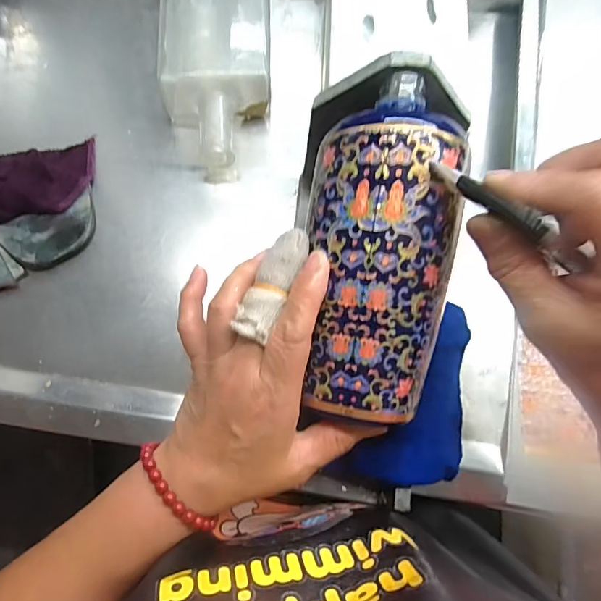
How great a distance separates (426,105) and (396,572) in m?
0.246

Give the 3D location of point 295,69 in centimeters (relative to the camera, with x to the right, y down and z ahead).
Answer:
(-0.8, -20.6, 41.8)

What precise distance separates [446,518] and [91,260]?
338 mm

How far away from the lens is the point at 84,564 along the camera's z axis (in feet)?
0.733

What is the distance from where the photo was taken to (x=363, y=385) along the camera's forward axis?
0.756ft

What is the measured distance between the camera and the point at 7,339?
1.087ft

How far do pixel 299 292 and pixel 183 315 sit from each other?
3.00 inches

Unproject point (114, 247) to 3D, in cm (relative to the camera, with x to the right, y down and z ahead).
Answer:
(-15.9, -4.3, 35.5)

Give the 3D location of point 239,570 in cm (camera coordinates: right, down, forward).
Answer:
(-3.2, 14.1, 21.1)

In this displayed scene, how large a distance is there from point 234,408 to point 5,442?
33.99 inches

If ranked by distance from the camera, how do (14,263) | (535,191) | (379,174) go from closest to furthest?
(535,191)
(379,174)
(14,263)

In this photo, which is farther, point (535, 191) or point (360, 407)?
point (360, 407)

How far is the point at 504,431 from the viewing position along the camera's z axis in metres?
0.340

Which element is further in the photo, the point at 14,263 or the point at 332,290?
the point at 14,263

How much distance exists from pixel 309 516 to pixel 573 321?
0.606ft

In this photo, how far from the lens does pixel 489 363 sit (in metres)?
0.354

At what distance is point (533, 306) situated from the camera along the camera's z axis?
0.212 meters

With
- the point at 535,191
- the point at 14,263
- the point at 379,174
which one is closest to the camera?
the point at 535,191

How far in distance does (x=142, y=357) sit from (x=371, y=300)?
19.9 centimetres

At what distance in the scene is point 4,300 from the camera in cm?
33.8

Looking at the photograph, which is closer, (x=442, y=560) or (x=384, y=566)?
(x=384, y=566)

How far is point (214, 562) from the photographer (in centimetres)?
21.7

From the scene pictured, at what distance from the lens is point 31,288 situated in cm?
34.4
